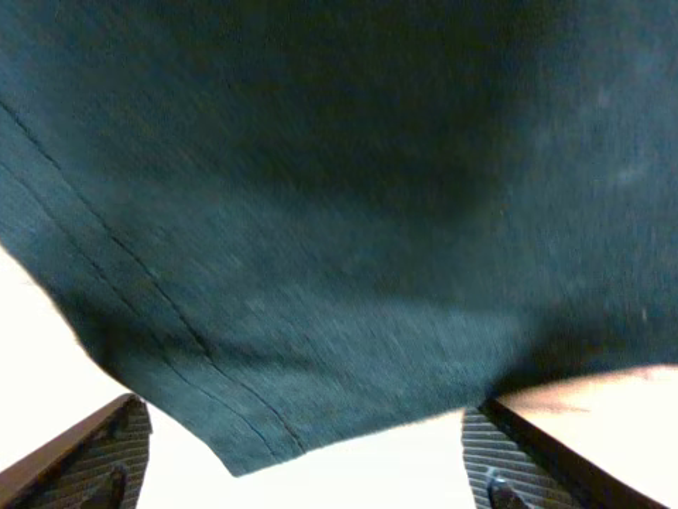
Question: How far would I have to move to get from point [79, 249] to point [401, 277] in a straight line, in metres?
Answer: About 0.056 m.

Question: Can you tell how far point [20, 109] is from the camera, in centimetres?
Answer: Somewhere near 6.1 cm.

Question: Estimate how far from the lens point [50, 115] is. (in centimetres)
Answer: Depth: 6.2 cm.

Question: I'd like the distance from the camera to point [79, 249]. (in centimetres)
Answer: Estimated at 7.4 cm.

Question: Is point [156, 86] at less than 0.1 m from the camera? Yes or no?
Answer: Yes

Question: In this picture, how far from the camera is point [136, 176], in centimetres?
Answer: Somewhere near 6.8 cm.

